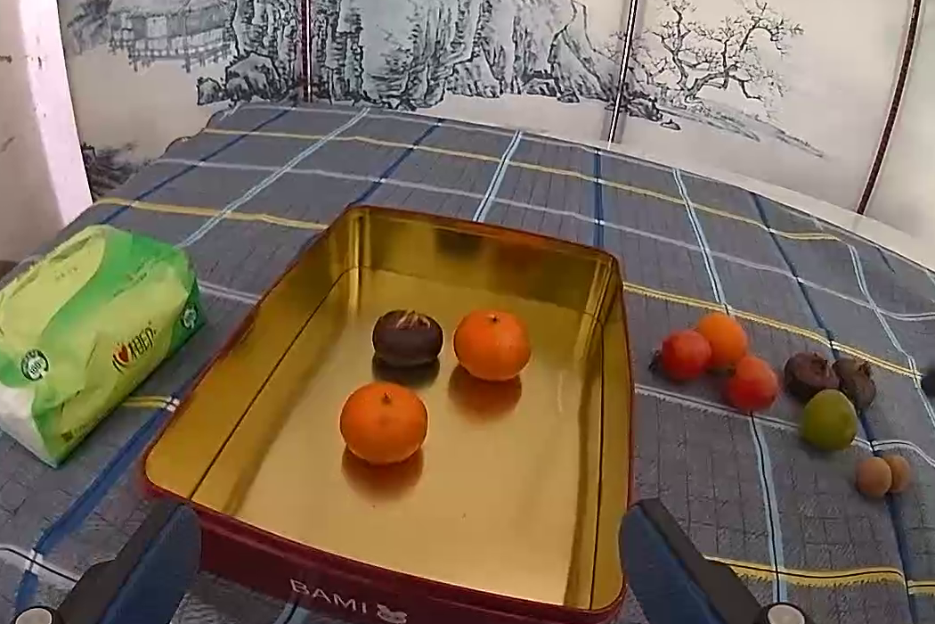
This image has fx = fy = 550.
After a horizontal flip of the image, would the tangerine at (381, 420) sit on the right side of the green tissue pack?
no
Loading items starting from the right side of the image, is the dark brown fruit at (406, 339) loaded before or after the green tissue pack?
before
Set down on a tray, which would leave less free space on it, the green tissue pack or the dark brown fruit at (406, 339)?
the green tissue pack
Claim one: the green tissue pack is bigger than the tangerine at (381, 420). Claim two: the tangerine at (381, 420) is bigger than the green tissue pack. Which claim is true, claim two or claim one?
claim one
